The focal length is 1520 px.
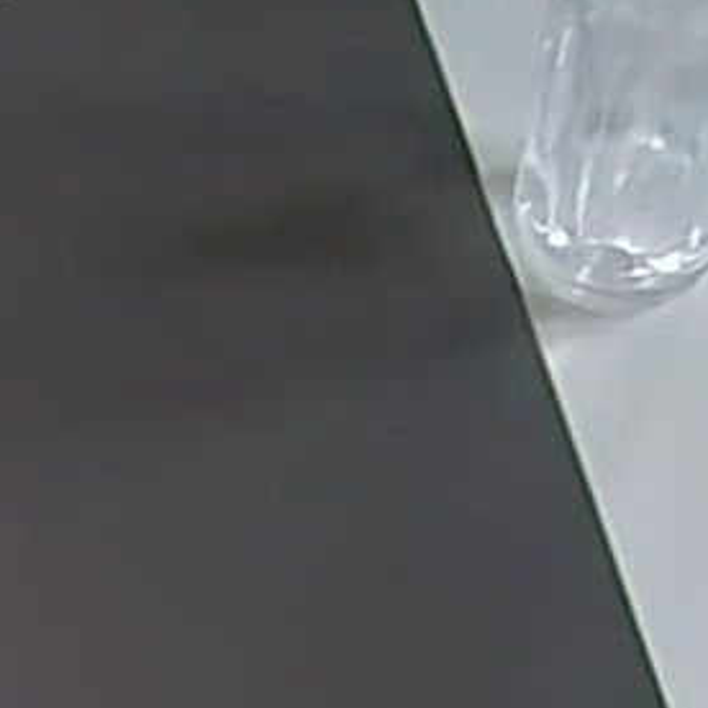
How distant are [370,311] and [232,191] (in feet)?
0.203

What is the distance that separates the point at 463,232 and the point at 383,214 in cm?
2.6

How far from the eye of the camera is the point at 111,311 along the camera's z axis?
467 millimetres

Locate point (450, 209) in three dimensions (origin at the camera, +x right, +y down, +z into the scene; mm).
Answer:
(30, -45, 475)

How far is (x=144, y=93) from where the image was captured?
49.5 cm

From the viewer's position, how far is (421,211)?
0.476 meters

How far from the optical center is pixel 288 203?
475mm

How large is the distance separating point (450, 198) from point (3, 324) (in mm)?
145

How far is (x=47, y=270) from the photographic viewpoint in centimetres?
47.0

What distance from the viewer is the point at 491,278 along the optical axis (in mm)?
458

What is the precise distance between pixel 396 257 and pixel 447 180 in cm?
3.7

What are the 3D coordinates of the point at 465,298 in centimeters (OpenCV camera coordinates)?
(3.3, -1.7, 45.6)

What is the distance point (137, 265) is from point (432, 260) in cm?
9.1

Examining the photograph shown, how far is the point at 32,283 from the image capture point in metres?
0.470

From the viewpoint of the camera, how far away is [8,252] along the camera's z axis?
1.548 feet

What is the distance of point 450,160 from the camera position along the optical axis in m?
0.486

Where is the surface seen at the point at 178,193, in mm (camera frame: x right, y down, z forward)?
(-56, -51, 477)

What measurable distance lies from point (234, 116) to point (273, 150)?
0.019 meters
